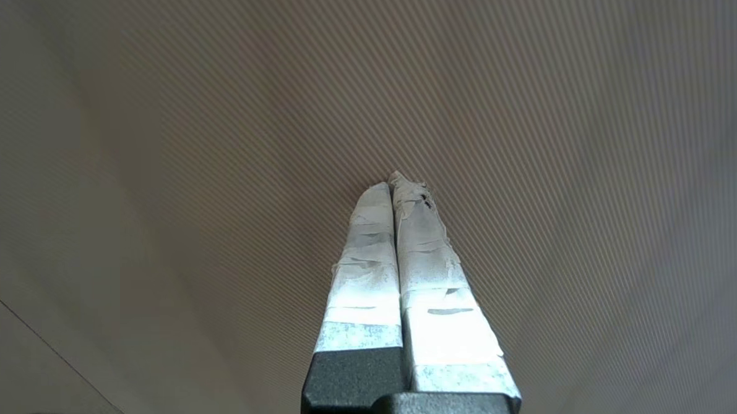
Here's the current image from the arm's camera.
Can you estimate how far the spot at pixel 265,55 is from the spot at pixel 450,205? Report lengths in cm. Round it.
10 cm.
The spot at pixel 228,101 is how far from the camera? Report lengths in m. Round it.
0.16 m.
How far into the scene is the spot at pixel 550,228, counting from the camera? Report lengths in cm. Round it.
19 cm.
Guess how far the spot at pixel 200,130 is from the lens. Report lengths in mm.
160 mm.
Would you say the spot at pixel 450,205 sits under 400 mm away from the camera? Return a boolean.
True
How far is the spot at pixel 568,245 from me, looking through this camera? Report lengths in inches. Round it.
8 in.
